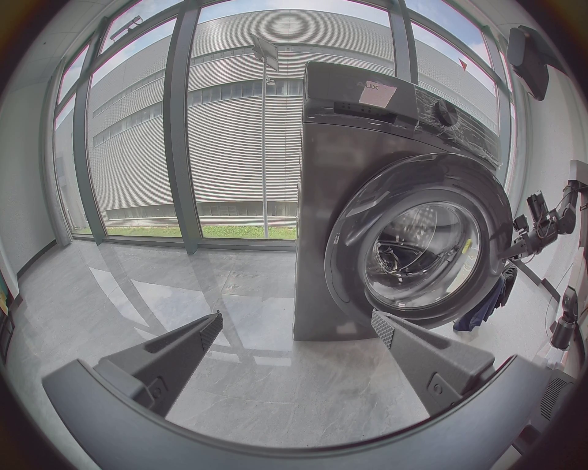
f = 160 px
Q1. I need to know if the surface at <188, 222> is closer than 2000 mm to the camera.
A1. yep

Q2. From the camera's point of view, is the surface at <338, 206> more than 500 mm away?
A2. nope

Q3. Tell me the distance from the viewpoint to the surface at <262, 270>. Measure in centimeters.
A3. 98.2 cm

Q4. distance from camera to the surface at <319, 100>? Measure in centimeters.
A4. 21.4 cm

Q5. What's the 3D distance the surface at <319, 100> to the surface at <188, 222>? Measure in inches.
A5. 45.4 in

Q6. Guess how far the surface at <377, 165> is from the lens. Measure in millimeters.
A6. 268 mm

